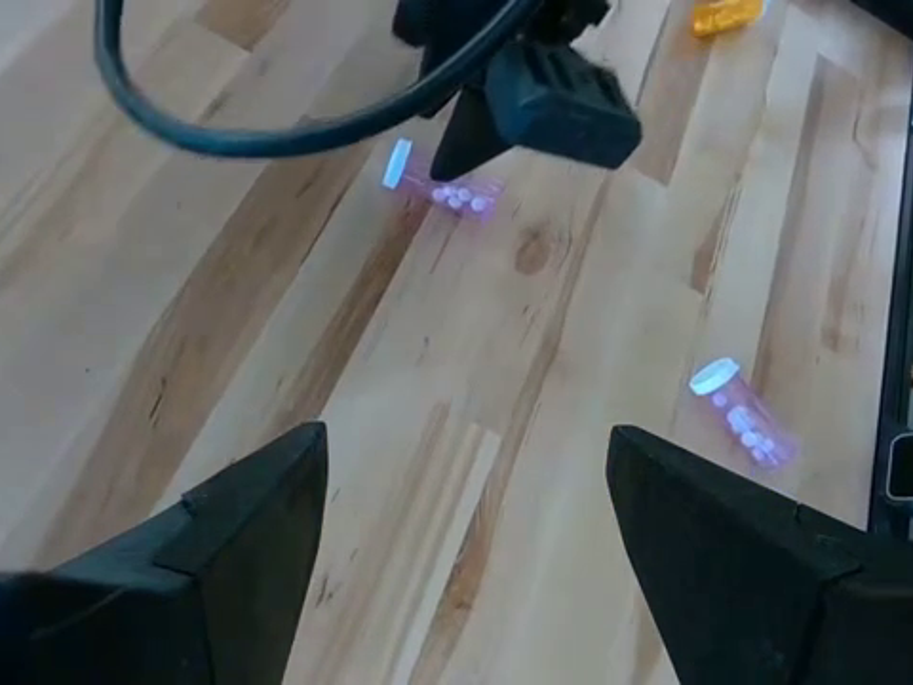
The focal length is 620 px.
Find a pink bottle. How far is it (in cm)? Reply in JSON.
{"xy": [718, 383], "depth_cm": 34.7}
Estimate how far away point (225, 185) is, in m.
0.319
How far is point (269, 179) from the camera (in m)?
0.327
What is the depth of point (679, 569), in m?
0.085
